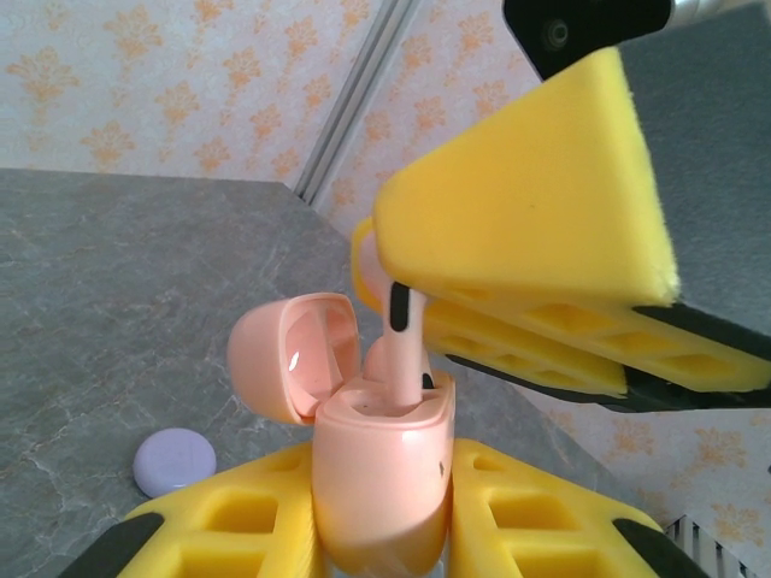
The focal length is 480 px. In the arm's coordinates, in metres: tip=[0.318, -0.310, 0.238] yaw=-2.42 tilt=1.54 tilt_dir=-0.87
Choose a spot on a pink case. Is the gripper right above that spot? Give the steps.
Pink case: at (386, 471)
Where the gripper would land: (385, 465)
Offset right in the image ≈ -0.011 m
Offset up in the image ≈ -0.021 m
Image right, in the arm's axes = (cos(yaw), sin(yaw)) = (cos(-2.42), sin(-2.42)) = (-0.751, -0.661)
Image up, in the arm's axes = (-sin(yaw), cos(yaw)) = (0.661, -0.751)
Move = offset right * image right + offset up * image up = -0.011 * (-0.751, -0.661) + (-0.021) * (0.661, -0.751) = (-0.006, 0.023) m
Target = tip + move = (0.318, -0.310) + (-0.006, 0.023) = (0.312, -0.287) m
Length of the move = sqrt((-0.006)^2 + 0.023^2) = 0.024 m
Lined up (within 0.02 m)? 0.024 >= 0.02, so no
